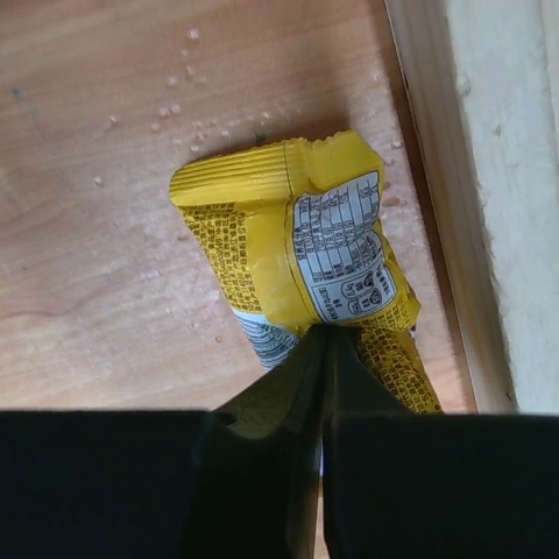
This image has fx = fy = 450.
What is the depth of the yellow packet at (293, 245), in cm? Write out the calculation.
True size ≈ 4.9 cm
Edges: (267, 145), (313, 322)
Size in pixels = √((313 − 267)² + (322 − 145)²) = 183 px
Depth = focal length × true size / size in pixels = 450 × 4.9 / 183 = 12.0 cm
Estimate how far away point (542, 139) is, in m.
0.081
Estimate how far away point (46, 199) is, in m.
0.134
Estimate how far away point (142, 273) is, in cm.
14.5
